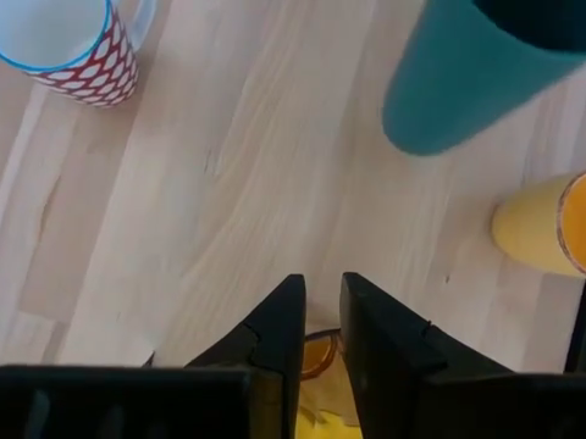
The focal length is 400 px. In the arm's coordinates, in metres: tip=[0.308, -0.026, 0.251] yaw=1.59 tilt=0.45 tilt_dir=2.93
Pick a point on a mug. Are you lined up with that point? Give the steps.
Mug: at (65, 40)
Spot straight below the gripper: (265, 268)
Offset right in the image ≈ -0.144 m
Offset up in the image ≈ 0.158 m
Image right, in the arm's axes = (cos(yaw), sin(yaw)) = (cos(1.59), sin(1.59)) = (-0.019, 1.000)
Image up, in the arm's axes = (-sin(yaw), cos(yaw)) = (-1.000, -0.019)
Move = offset right · image right + offset up · image up = -0.144 · (-0.019, 1.000) + 0.158 · (-1.000, -0.019) = (-0.155, -0.147) m
Goal = tip + move = (0.308, -0.026) + (-0.155, -0.147) = (0.153, -0.173) m
Distance to move = √((-0.155)² + (-0.147)²) = 0.214 m
Lined up (within 0.02 m)? 0.214 ≥ 0.02, so no
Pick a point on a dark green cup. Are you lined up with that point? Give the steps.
Dark green cup: at (491, 48)
Spot straight below the gripper: (265, 268)
Offset right in the image ≈ 0.084 m
Offset up in the image ≈ 0.099 m
Image right, in the arm's axes = (cos(yaw), sin(yaw)) = (cos(1.59), sin(1.59)) = (-0.019, 1.000)
Image up, in the arm's axes = (-sin(yaw), cos(yaw)) = (-1.000, -0.019)
Move = offset right · image right + offset up · image up = 0.084 · (-0.019, 1.000) + 0.099 · (-1.000, -0.019) = (-0.101, 0.082) m
Goal = tip + move = (0.308, -0.026) + (-0.101, 0.082) = (0.207, 0.056) m
Distance to move = √((-0.101)² + 0.082²) = 0.130 m
Lined up (within 0.02 m)? 0.130 ≥ 0.02, so no
